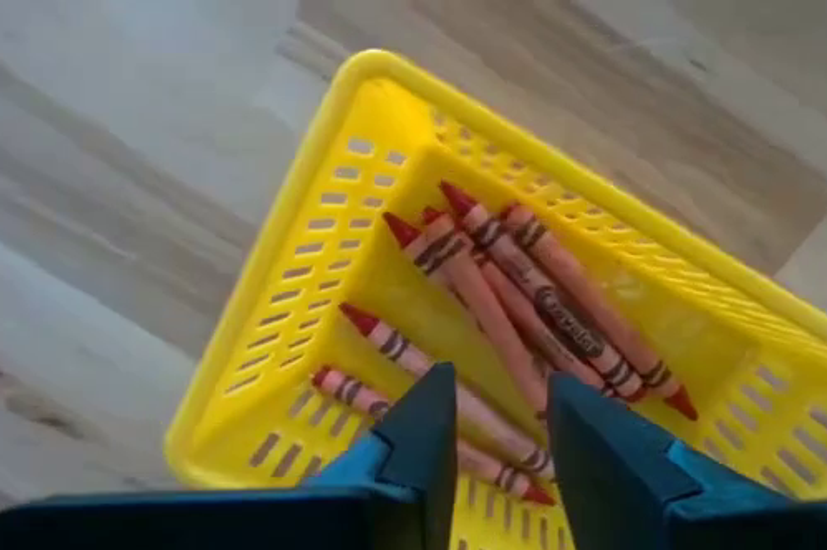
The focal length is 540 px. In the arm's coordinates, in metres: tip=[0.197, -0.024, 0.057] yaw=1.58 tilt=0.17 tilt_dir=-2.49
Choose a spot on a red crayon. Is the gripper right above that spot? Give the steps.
Red crayon: at (584, 340)
Going straight down, the gripper lands at: (518, 316)
Gap right in the picture ≈ 0.020 m
Gap up in the picture ≈ -0.006 m
Picture right, in the arm's axes = (cos(yaw), sin(yaw)) = (cos(1.58), sin(1.58)) = (-0.009, 1.000)
Picture up, in the arm's axes = (-sin(yaw), cos(yaw)) = (-1.000, -0.009)
Move = gap right × picture right + gap up × picture up = 0.020 × (-0.009, 1.000) + (-0.006) × (-1.000, -0.009) = (0.006, 0.020) m
Goal = tip + move = (0.197, -0.024) + (0.006, 0.020) = (0.203, -0.004) m
Length of the move = √(0.006² + 0.020²) = 0.021 m
Lined up (within 0.02 m)? 0.021 ≥ 0.02, so no
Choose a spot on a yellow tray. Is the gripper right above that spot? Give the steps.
Yellow tray: at (824, 414)
Going straight down, the gripper lands at: (518, 316)
Gap right in the picture ≈ 0.081 m
Gap up in the picture ≈ -0.019 m
Picture right, in the arm's axes = (cos(yaw), sin(yaw)) = (cos(1.58), sin(1.58)) = (-0.009, 1.000)
Picture up, in the arm's axes = (-sin(yaw), cos(yaw)) = (-1.000, -0.009)
Move = gap right × picture right + gap up × picture up = 0.081 × (-0.009, 1.000) + (-0.019) × (-1.000, -0.009) = (0.018, 0.081) m
Goal = tip + move = (0.197, -0.024) + (0.018, 0.081) = (0.215, 0.057) m
Length of the move = √(0.018² + 0.081²) = 0.083 m
Lined up (within 0.02 m)? 0.083 ≥ 0.02, so no
